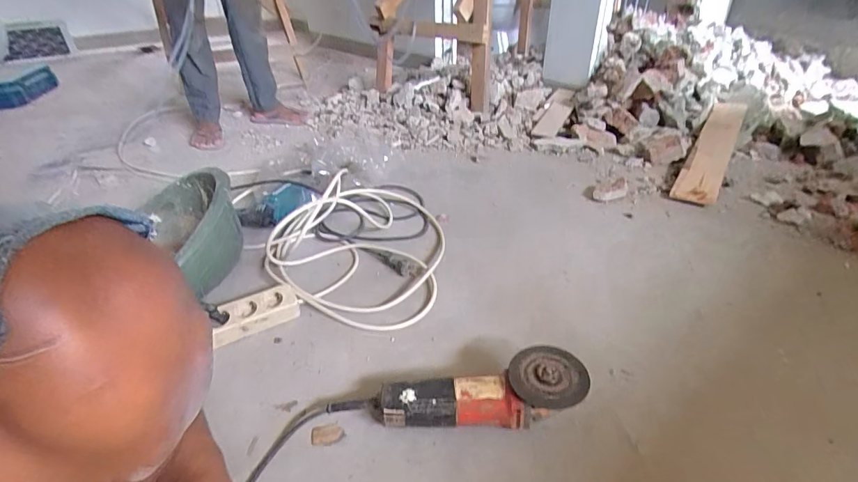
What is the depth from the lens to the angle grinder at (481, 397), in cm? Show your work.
Opposite edges: (381, 422), (587, 369)
Real span parallel to the image plane ≈ 28.9 cm
Span in the image = √((587 − 381)² + (422 − 369)²) = 213 px
Focal length ≈ 430 px
Distance = focal length × real span ÷ span in the image = 430 × 28.9 ÷ 213 = 58.3 cm
